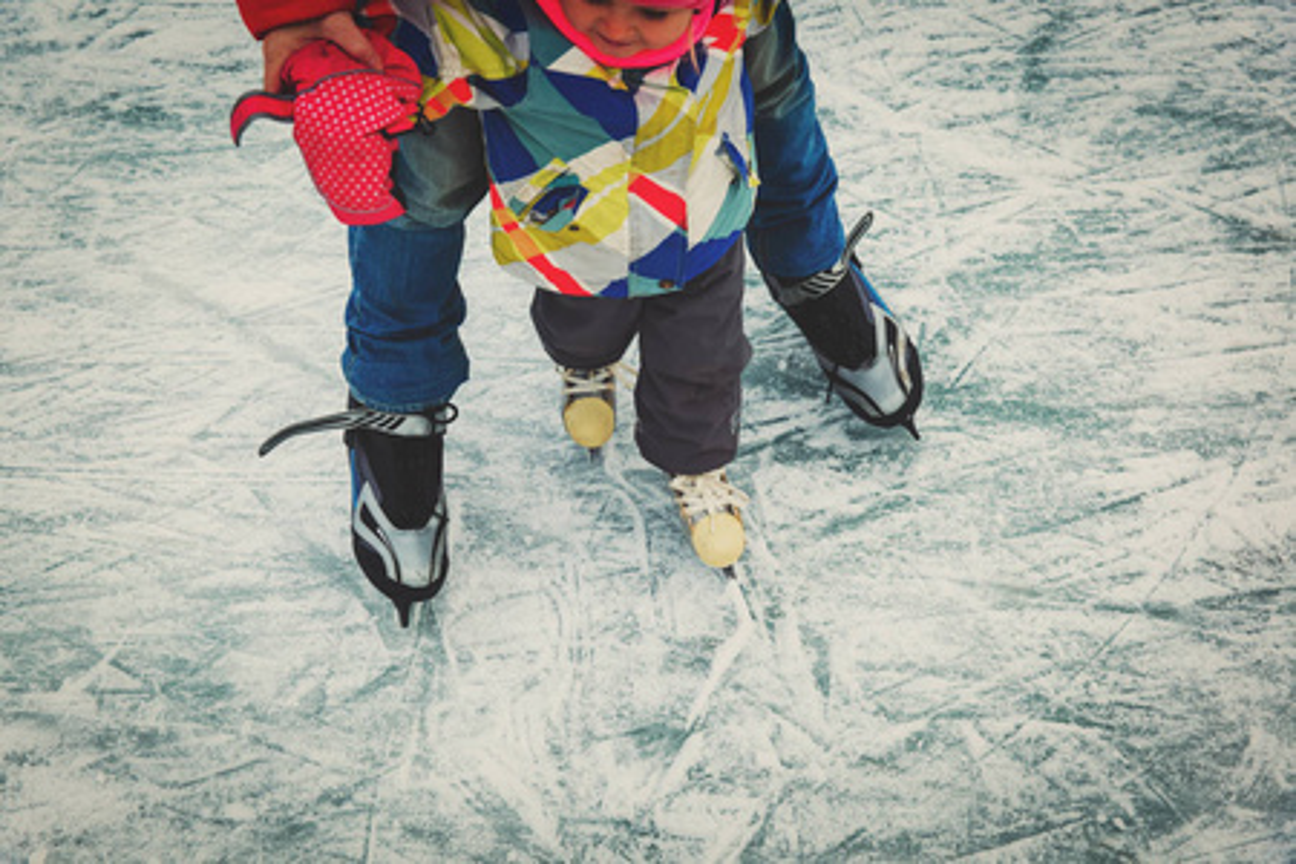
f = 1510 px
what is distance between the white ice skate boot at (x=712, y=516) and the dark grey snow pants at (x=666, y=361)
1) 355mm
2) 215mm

2

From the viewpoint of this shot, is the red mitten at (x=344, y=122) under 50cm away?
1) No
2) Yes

1

